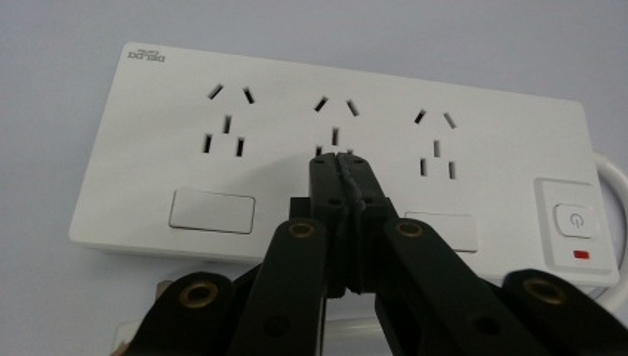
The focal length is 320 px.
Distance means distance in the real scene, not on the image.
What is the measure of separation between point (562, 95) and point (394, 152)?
12.5 cm

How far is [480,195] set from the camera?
0.437ft

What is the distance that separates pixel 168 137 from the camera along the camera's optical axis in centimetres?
12.5

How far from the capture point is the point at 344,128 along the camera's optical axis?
135 millimetres

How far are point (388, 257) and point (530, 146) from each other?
0.112 metres

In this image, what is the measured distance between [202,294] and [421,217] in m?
0.092

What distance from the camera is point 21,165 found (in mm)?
139

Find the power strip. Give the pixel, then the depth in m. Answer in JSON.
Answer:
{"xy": [459, 149], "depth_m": 0.138}

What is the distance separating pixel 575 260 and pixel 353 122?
0.105 m

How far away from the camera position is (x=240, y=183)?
123mm

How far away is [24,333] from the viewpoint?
0.122m

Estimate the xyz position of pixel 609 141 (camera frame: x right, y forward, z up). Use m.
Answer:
(0.164, 0.178, 0.020)

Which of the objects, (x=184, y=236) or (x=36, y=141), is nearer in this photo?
(x=184, y=236)

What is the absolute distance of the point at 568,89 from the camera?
18.6 centimetres

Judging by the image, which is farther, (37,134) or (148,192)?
(37,134)

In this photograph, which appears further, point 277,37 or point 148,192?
point 277,37

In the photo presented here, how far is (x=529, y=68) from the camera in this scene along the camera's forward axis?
18.7 centimetres

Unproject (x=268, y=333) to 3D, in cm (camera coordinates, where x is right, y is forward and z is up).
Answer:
(-0.7, 5.1, -2.5)
